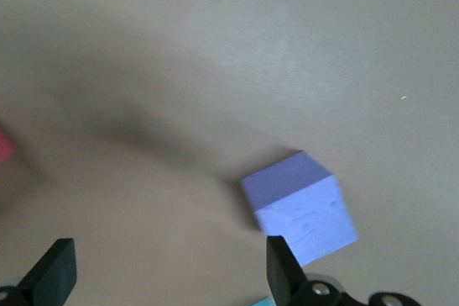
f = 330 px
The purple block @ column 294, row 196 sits 22.5 centimetres from the camera.
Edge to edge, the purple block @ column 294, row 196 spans 6.0 centimetres.
